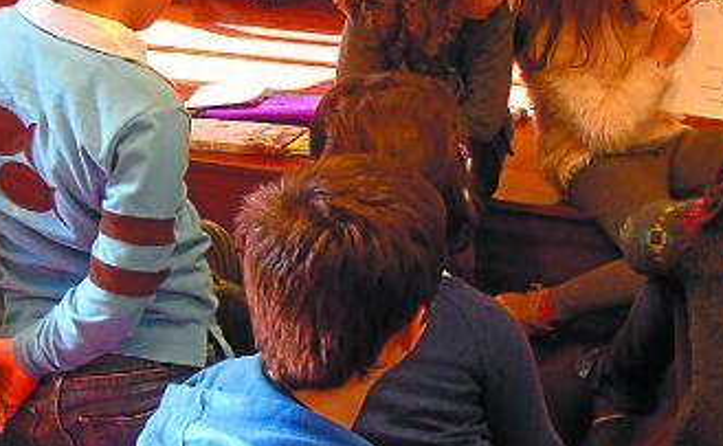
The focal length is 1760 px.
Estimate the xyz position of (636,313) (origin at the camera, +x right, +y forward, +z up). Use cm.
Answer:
(39, 254, -13)

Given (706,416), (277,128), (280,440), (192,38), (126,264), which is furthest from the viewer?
(192,38)

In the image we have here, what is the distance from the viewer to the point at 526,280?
310cm

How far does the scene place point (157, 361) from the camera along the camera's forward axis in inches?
74.8

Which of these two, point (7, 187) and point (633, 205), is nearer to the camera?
point (7, 187)

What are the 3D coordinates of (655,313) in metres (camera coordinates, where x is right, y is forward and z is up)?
(0.41, 2.50, -0.13)

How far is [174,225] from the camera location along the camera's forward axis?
1.84 m

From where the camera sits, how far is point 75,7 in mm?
1827

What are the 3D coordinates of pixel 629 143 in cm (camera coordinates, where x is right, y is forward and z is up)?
(44, 294, 13)

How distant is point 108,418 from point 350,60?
1.04m

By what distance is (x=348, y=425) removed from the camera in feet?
4.56

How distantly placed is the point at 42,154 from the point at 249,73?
219cm

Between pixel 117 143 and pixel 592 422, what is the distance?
3.48 feet

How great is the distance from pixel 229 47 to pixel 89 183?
8.23 feet

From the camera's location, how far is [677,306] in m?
2.33

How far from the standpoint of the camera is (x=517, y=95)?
3.87m

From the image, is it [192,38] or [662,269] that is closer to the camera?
[662,269]

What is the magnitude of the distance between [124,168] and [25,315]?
0.26m

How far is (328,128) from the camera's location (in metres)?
2.01

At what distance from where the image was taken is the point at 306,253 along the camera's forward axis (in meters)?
1.33

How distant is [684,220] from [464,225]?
347 mm

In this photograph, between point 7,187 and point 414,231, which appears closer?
point 414,231

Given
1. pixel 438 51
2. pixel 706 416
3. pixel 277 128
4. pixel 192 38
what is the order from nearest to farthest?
pixel 706 416
pixel 438 51
pixel 277 128
pixel 192 38
